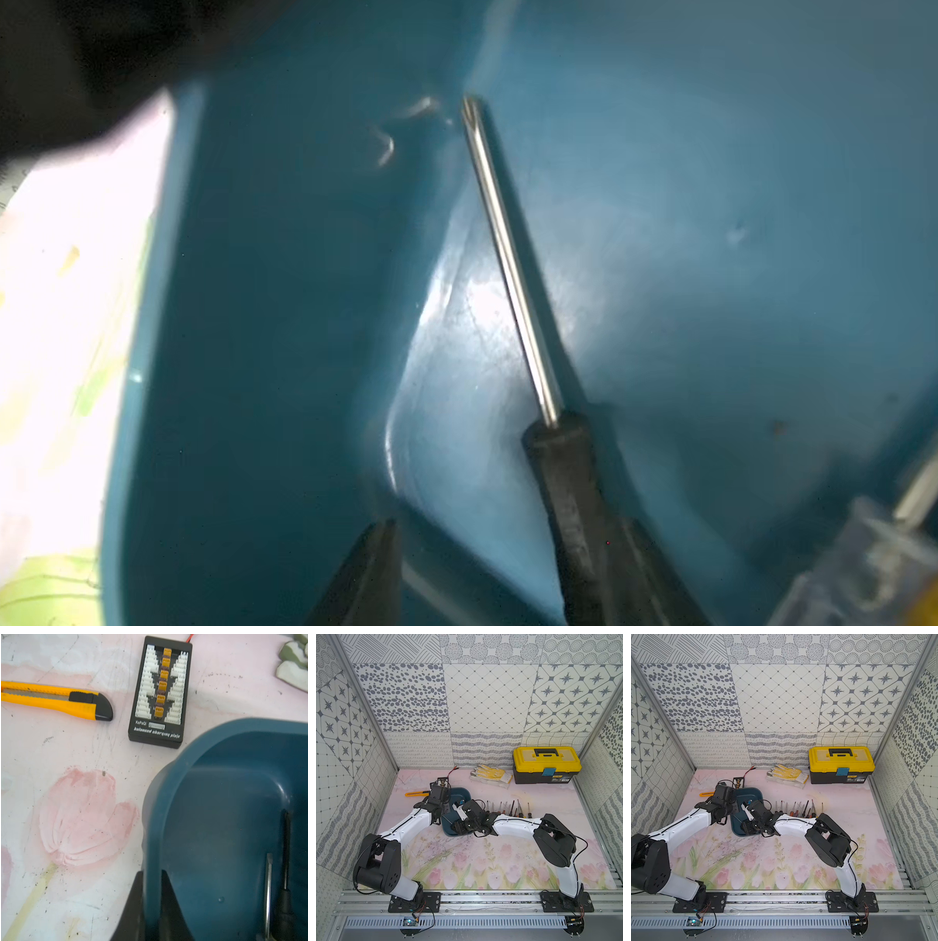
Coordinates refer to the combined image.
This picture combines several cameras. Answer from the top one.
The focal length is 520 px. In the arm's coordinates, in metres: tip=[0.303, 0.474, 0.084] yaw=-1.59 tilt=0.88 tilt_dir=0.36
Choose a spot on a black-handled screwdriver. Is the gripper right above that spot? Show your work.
Black-handled screwdriver: pixel (565, 505)
Where the gripper would land: (544, 533)
Gap right in the image: about 0.006 m
Gap up in the image: about 0.005 m
Image right, in the arm's axes = (cos(yaw), sin(yaw)) = (cos(-1.59), sin(-1.59)) = (-0.019, -1.000)
Image up, in the arm's axes = (-sin(yaw), cos(yaw)) = (1.000, -0.019)
Move = gap right * image right + gap up * image up = 0.006 * (-0.019, -1.000) + 0.005 * (1.000, -0.019) = (0.005, -0.006) m
New position = tip + move = (0.303, 0.474) + (0.005, -0.006) = (0.308, 0.468) m
Length of the move = sqrt(0.005^2 + (-0.006)^2) = 0.008 m
Lined up (within 0.02 m)? 0.008 < 0.02, so yes
